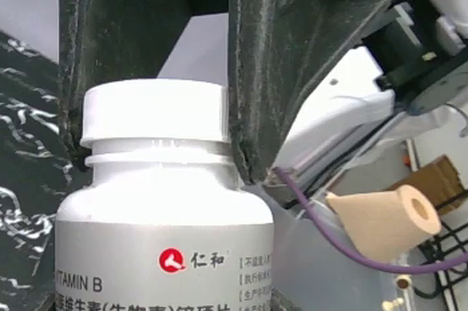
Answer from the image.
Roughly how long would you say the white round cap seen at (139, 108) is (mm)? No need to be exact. about 31 millimeters
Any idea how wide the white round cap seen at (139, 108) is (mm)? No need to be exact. about 12 millimeters
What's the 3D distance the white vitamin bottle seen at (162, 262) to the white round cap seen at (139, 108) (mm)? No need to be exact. about 32 millimeters
